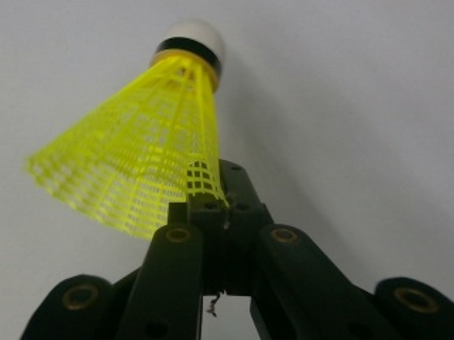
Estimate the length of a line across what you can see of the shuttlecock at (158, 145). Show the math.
Actual span ≈ 3.5 cm
Opposite edges: (114, 95), (199, 192)
Span in pixels = √((199 − 114)² + (192 − 95)²) = 129 px
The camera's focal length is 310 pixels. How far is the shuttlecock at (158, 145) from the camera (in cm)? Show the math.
Distance from the camera = focal length × actual span / span in pixels = 310 × 3.5 / 129 = 8.4 cm
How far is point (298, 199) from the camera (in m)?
0.157
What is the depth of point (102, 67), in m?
0.184
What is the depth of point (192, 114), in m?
0.084
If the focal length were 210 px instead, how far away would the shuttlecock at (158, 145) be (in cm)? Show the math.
Distance from the camera = focal length × actual span / span in pixels = 210 × 3.5 / 129 = 5.7 cm
